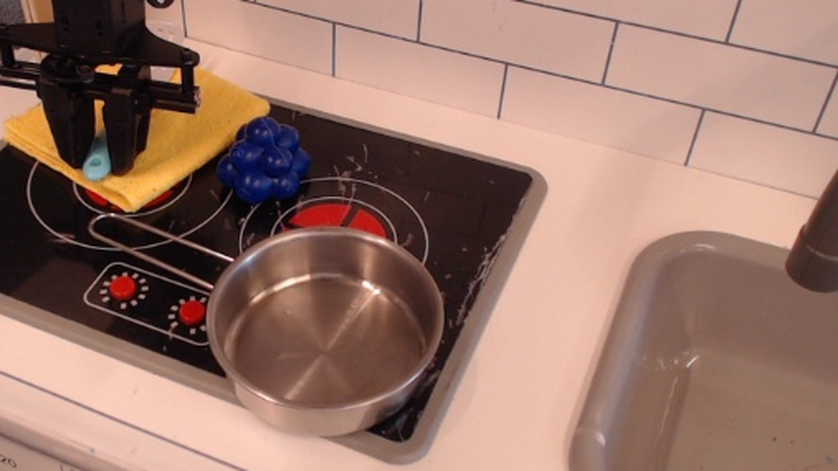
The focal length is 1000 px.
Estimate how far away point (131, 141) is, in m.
0.491
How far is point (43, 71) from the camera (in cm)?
48.3
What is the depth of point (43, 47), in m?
0.473
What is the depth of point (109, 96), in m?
0.477
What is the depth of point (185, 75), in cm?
47.5
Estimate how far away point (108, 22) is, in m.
0.457
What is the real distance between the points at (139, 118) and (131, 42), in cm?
3.6
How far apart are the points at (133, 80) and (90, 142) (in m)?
0.059
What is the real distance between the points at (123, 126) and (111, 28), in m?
0.049
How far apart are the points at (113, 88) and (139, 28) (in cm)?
3.4
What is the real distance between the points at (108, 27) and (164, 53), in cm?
2.9
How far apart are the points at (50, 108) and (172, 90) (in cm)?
6.1
